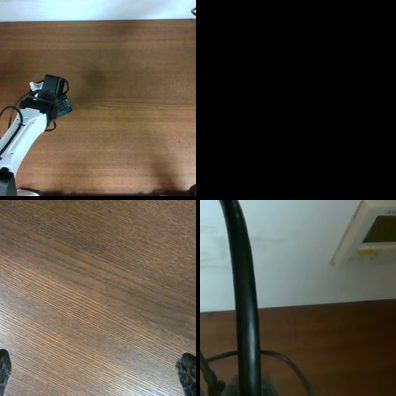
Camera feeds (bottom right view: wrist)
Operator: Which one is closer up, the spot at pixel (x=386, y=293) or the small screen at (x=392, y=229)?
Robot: the small screen at (x=392, y=229)
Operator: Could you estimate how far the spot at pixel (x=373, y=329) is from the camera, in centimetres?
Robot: 59.4 centimetres
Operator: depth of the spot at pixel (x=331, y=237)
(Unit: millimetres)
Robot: 430 millimetres
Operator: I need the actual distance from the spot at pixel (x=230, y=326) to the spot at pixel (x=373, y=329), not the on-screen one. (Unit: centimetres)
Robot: 29.8 centimetres
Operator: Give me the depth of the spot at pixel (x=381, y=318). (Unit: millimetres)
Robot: 617 millimetres
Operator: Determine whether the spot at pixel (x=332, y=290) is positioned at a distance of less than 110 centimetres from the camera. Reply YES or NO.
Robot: YES
